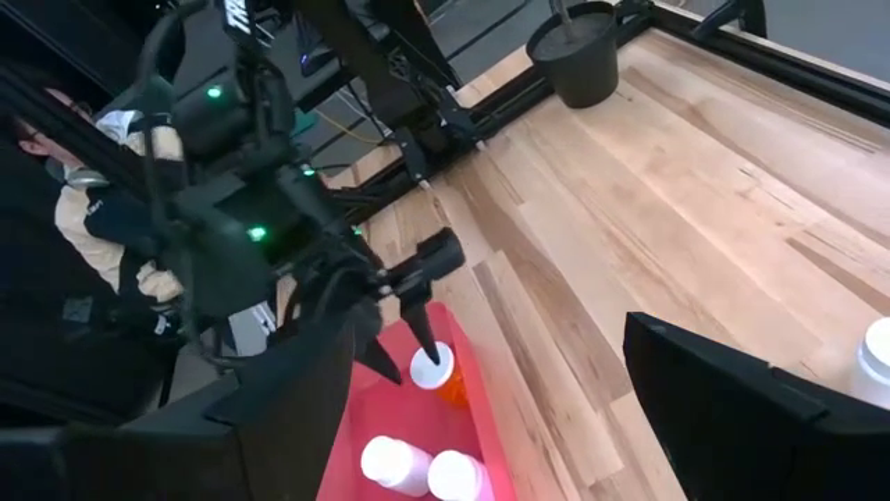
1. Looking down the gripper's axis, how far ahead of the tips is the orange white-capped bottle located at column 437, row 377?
about 10 in
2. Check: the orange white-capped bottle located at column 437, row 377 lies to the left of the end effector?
yes
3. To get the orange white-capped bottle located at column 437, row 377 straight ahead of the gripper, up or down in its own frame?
down
